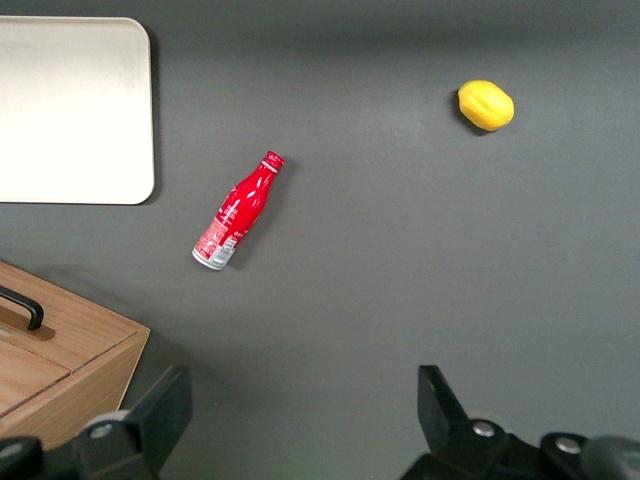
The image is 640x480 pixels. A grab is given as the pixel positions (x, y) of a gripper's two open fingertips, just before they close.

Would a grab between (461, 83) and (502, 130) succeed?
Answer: Yes

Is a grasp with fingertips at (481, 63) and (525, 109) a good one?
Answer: No

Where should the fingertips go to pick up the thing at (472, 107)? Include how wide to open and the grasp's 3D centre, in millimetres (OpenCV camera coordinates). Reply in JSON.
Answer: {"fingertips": [[471, 78], [492, 136]], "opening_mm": 87, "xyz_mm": [224, -190, 545]}

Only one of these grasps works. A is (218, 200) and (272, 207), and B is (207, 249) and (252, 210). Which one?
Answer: A

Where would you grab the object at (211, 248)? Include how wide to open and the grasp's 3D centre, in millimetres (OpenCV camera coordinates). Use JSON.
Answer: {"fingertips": [[222, 195], [263, 223]], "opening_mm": 71, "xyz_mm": [-118, -45, 561]}

